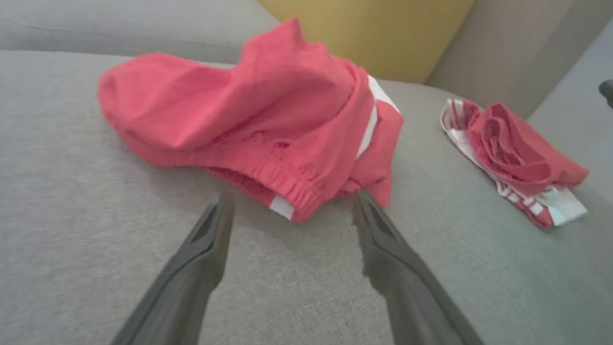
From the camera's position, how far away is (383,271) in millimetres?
80

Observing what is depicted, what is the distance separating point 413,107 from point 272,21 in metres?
0.431

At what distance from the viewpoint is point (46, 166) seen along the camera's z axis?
170 millimetres

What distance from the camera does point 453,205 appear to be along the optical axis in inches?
11.07

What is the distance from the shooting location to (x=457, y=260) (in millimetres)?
234

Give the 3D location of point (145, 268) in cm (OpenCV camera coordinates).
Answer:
(-8.2, 4.9, 14.8)

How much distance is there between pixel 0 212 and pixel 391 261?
0.191 m

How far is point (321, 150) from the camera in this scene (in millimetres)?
173

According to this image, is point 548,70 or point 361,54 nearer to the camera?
point 361,54

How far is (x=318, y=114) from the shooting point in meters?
0.175

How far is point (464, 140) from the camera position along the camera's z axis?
14.70 inches

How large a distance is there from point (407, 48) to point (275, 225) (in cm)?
63.1

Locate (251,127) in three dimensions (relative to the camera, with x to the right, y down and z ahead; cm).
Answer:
(-3.2, -2.6, 17.4)

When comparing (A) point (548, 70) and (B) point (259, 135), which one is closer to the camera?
(B) point (259, 135)

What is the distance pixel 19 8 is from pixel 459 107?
626 millimetres

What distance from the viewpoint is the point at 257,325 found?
5.86 inches

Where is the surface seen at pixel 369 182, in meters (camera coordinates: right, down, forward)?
(0.045, 0.007, 0.222)

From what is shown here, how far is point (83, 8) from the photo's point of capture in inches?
16.95

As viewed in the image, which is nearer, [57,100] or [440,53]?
[57,100]

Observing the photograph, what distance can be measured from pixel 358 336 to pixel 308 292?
0.116ft

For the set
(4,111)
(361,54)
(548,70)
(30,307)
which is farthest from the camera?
(548,70)

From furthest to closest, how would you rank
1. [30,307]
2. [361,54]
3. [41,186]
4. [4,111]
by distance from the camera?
[361,54] → [4,111] → [41,186] → [30,307]

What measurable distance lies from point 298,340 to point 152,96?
0.156 metres
